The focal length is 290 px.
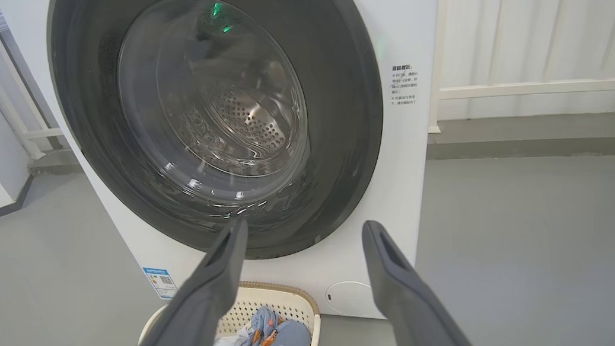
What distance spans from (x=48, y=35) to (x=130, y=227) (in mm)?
351

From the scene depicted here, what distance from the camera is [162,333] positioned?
0.064m

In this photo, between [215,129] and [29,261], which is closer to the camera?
[215,129]

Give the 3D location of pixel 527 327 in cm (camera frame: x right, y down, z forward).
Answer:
(39.9, 28.1, 52.6)

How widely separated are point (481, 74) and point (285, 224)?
3.363 ft

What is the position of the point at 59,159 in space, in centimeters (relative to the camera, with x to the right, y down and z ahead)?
(-134.5, -7.6, 148.8)

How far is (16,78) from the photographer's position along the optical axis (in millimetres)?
1317

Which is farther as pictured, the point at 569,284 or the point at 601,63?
the point at 601,63

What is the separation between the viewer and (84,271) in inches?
32.17

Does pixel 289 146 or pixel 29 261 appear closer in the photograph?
pixel 289 146

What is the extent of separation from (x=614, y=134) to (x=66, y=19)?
1492 millimetres

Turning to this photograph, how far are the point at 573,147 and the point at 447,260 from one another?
2.391 feet

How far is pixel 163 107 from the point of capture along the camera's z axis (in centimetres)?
46.6

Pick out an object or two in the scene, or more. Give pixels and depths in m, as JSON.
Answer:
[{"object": "door", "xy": [342, 115], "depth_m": 0.348}, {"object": "basket", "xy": [277, 298], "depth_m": 0.535}]

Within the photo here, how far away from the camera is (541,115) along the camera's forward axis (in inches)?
46.39

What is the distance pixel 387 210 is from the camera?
1.432 feet

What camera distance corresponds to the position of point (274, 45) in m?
0.348

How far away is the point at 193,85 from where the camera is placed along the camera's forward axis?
44.9 centimetres
